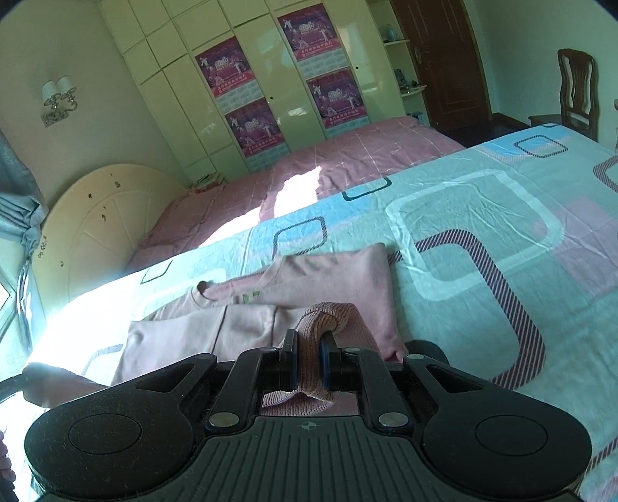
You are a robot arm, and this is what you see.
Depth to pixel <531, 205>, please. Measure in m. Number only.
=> 0.35
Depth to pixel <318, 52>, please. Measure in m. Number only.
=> 1.87
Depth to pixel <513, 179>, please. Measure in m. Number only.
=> 0.41
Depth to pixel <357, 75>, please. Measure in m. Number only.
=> 2.00
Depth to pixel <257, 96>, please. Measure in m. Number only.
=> 2.10
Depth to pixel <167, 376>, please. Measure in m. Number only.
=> 0.07
